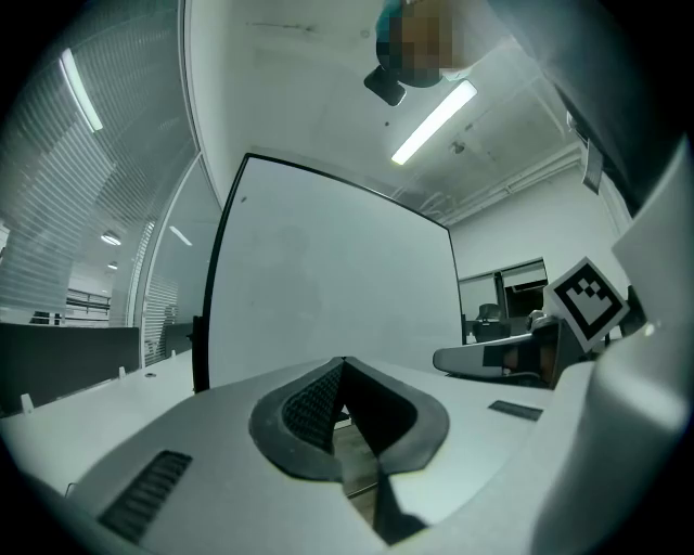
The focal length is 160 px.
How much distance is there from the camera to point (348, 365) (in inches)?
3.76

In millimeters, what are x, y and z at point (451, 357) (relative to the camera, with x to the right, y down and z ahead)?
(113, 87, 149)

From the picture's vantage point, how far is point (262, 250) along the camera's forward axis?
400mm

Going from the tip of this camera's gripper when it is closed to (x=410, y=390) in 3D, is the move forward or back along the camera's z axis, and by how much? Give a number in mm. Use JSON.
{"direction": "back", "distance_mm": 46}

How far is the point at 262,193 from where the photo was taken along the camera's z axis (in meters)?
0.429

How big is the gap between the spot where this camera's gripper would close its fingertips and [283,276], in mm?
353

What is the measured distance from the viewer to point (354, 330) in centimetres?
47.0

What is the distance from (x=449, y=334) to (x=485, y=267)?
3069 mm

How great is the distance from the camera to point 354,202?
1.909 ft

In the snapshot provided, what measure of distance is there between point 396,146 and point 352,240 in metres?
2.421

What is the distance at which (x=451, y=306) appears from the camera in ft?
2.423

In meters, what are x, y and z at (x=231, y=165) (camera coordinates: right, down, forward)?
(-1.703, -1.652, 1.828)

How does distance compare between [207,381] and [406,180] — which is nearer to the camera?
[207,381]

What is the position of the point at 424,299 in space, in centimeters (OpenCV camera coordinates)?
(32.3, 9.4, 64.4)

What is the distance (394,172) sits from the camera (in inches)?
94.53

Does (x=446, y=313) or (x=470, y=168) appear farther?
(x=470, y=168)

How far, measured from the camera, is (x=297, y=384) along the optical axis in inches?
2.75

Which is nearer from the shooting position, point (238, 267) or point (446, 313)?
point (238, 267)

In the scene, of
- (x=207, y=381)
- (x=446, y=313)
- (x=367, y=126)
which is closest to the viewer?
(x=207, y=381)

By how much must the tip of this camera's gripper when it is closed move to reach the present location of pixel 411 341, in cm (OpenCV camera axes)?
(23.1, 18.9, 45.4)

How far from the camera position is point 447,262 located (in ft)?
2.611

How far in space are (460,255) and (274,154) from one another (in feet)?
13.093

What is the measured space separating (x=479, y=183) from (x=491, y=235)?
106.0 cm

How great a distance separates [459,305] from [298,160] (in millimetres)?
2729

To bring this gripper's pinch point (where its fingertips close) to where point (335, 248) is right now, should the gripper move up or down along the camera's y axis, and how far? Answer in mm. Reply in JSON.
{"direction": "up", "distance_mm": 142}

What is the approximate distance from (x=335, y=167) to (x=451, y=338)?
106.42 inches

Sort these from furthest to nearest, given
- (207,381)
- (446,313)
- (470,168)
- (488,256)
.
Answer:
(488,256), (470,168), (446,313), (207,381)
